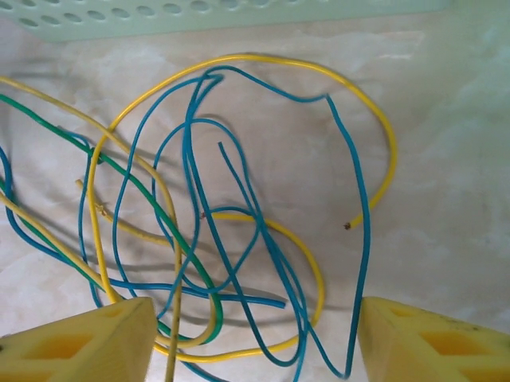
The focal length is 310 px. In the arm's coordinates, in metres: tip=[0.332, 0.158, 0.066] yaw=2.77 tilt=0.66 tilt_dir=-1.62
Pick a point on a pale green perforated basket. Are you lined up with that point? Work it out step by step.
Pale green perforated basket: at (57, 20)
Going straight down, the gripper lands at: (284, 289)
Error right in the picture ≈ -0.119 m
Error up in the picture ≈ 0.143 m
Picture right, in the arm's axes = (cos(yaw), sin(yaw)) = (cos(2.77), sin(2.77)) = (-0.932, 0.363)
Picture up, in the arm's axes = (-sin(yaw), cos(yaw)) = (-0.363, -0.932)
Move = error right × picture right + error up × picture up = -0.119 × (-0.932, 0.363) + 0.143 × (-0.363, -0.932) = (0.059, -0.176) m
Goal = tip + move = (0.332, 0.158) + (0.059, -0.176) = (0.391, -0.018) m
Length of the move = √(0.059² + (-0.176)²) = 0.186 m
Lined up (within 0.02 m)? 0.186 ≥ 0.02, so no
